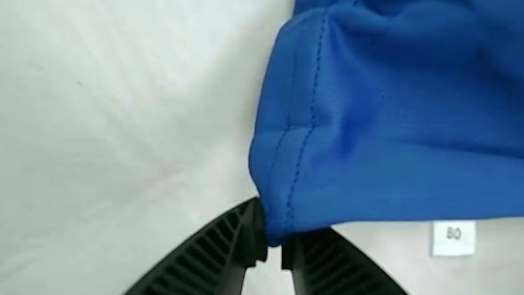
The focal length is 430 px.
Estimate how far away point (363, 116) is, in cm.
15.5
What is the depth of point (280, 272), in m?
0.187
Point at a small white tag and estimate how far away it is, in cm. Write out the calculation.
Location: (453, 237)
Endpoints: (433, 238), (474, 238)
Size in the image = 474 - 433 = 41 px
Actual size ~ 1.7 cm
Depth = focal length * actual size / size in the image = 430 * 1.7 / 41 = 17.8 cm
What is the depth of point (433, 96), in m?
0.158
